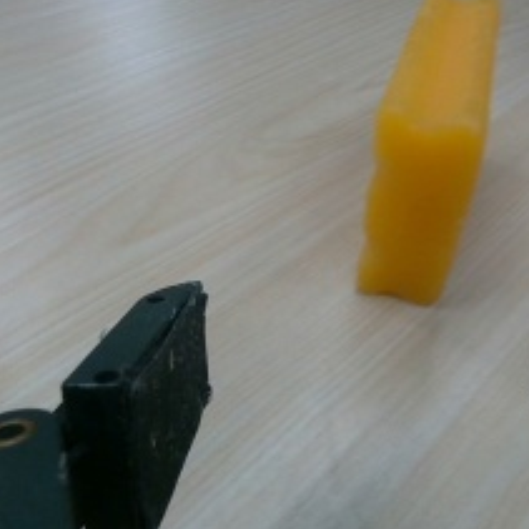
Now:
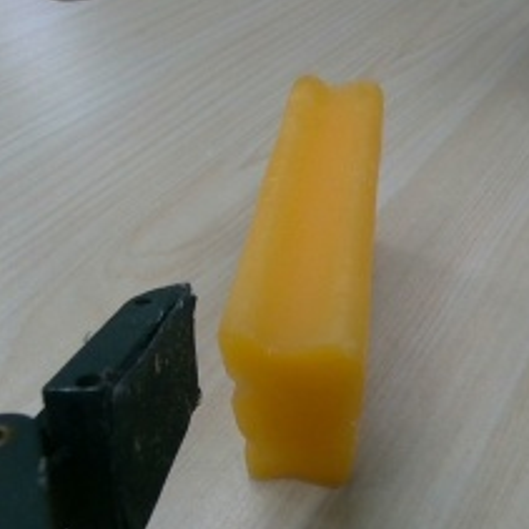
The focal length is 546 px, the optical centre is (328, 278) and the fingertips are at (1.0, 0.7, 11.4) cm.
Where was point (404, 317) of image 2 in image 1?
[491, 206]
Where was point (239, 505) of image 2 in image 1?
[345, 308]
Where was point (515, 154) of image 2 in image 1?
out of view
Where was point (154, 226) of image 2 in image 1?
[277, 124]
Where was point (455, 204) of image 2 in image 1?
out of view
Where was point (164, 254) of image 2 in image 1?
[288, 142]
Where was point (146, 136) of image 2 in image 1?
[264, 65]
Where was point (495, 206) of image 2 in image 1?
out of view
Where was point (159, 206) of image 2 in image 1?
[281, 111]
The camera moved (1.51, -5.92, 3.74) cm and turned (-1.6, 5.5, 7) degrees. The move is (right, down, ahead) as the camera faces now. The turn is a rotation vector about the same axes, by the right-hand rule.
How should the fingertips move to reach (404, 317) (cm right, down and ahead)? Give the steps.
Same point in image 1: (491, 206)
Lens distortion: small
Corrected for the turn = (491, 206) rotated by (1.6, -5.5, -7) degrees = (425, 176)
Disparity in y = 176 - 317 = -141 px
Pixels from centre = 176 - 278 = -102 px
Depth = (focal length · move down - pixels from centre · move ahead) / disparity = (546 · (-5.92) - (-102) · 3.74) / (-141) = (-3232.32 - (-381.48)) / (-141) = -2850.84 / (-141) = 20.2 cm
Right of the camera = (x - centre x) · depth / focal length = (404 - 328) · 20.2 / 546 = 2.8 cm
Down from the camera = (y - centre y) · depth / focal length = (317 - 278) · 20.2 / 546 = 1.4 cm
Offset = (right, down, depth) - fingertips = (2.8, 1.4, 20.2) - (1.0, 0.7, 11.4) = (1.8, 0.7, 8.8) cm
Would the fingertips close on that exact spot? no
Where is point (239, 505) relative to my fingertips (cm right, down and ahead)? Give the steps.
Same point in image 1: (345, 308)
Lens distortion: small
Corrected for the turn = (345, 308) rotated by (1.6, -5.5, -7) degrees = (295, 294)
Disparity in y = 294 - 505 = -211 px
Pixels from centre = 294 - 278 = 16 px
Depth = (focal length · move down - pixels from centre · move ahead) / disparity = (546 · (-5.92) - 16 · 3.74) / (-211) = (-3232.32 - 59.84) / (-211) = -3292.16 / (-211) = 15.6 cm
Right of the camera = (x - centre x) · depth / focal length = (239 - 328) · 15.6 / 546 = -2.5 cm
Down from the camera = (y - centre y) · depth / focal length = (505 - 278) · 15.6 / 546 = 6.5 cm
Offset = (right, down, depth) - fingertips = (-2.5, 6.5, 15.6) - (1.0, 0.7, 11.4) = (-3.5, 5.8, 4.2) cm
Would the fingertips close on that exact spot? no
